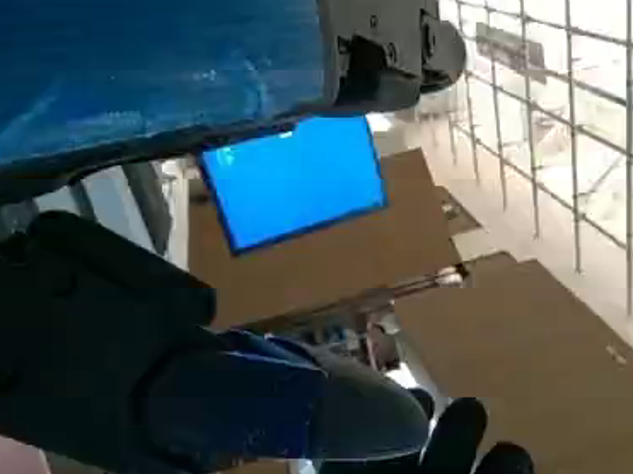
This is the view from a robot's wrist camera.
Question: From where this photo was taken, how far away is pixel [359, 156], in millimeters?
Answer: Around 1360 millimeters

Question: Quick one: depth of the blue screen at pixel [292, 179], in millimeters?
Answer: Around 1335 millimeters

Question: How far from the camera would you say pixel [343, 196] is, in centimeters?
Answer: Around 137.4 centimeters

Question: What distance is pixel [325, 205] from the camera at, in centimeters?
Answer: Around 136.7 centimeters

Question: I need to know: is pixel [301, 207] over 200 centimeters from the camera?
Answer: No

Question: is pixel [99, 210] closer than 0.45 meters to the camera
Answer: No

